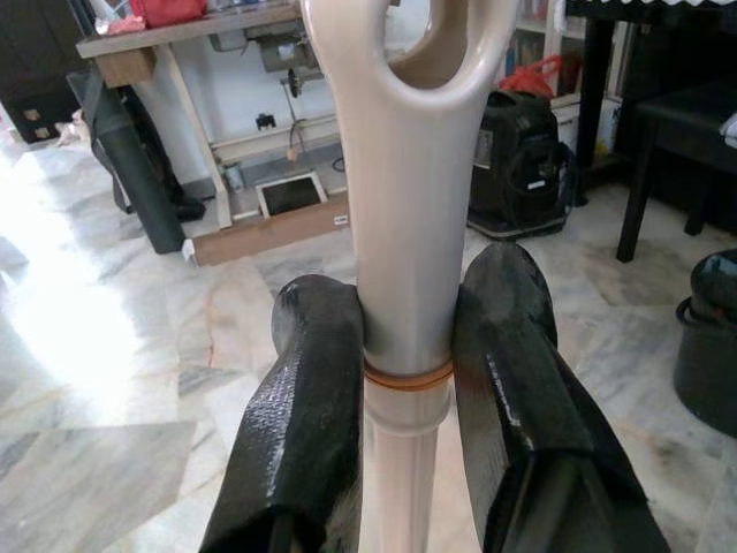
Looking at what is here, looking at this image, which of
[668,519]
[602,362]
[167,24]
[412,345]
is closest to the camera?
[412,345]

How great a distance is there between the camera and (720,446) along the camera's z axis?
0.887m

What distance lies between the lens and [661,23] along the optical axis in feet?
3.552

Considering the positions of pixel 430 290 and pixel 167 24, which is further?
pixel 167 24

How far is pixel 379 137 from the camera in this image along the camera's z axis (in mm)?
70

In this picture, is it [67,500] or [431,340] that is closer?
[431,340]

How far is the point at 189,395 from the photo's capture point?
1162 mm

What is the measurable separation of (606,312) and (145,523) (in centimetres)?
113.5

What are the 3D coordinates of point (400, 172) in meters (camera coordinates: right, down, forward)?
(0.004, -0.015, 0.070)

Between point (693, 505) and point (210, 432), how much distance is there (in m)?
0.963

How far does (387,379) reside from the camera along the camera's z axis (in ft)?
0.332

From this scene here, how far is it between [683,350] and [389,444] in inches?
40.23

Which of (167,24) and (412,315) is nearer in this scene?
(412,315)

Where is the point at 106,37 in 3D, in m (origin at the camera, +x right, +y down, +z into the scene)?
(-0.747, -0.665, 1.323)

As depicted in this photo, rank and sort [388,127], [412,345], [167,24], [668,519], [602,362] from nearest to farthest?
[388,127] → [412,345] → [668,519] → [602,362] → [167,24]

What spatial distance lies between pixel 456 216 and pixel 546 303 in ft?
0.147

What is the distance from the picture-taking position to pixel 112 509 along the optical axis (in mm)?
953

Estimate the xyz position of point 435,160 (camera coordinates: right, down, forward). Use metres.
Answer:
(0.010, -0.017, 0.071)

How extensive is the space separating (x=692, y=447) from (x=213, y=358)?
109.8cm

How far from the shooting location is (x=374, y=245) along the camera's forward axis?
8.2 centimetres

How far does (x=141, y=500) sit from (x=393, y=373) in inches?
42.48

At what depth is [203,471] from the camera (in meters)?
0.990

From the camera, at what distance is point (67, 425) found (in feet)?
3.756
